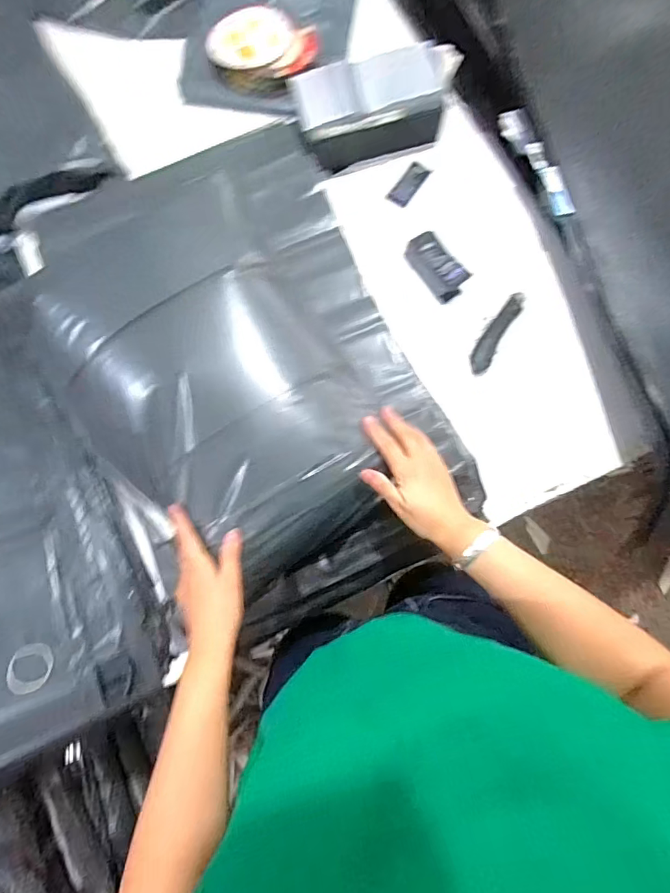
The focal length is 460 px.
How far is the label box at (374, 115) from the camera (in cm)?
70.1
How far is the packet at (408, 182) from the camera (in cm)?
72.9
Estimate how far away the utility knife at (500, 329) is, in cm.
66.8
